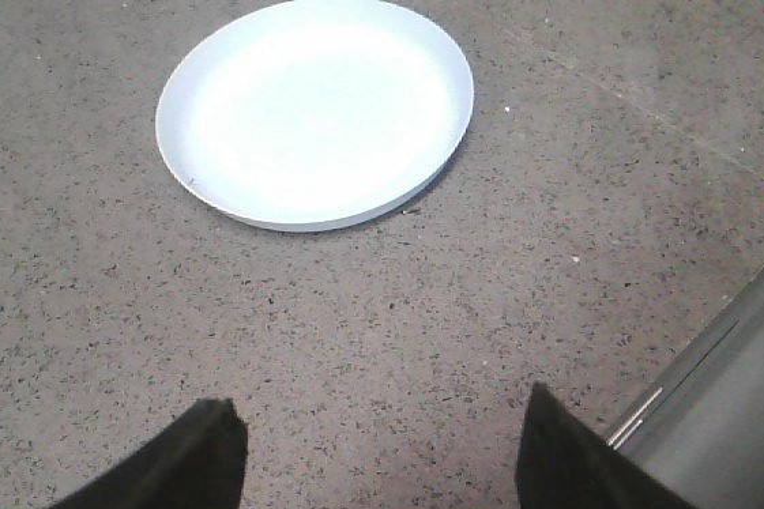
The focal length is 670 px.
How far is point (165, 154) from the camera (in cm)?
37.2
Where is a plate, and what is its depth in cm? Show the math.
Pixel: (316, 112)
Edge pixels: (157, 115), (470, 115)
Apparent size = 470 - 157 = 313 px
Physical size: about 18.1 cm
Distance from the camera = focal length * physical size / apparent size = 670 * 18.1 / 313 = 38.7 cm
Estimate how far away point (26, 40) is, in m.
0.47
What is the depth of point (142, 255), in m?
0.36
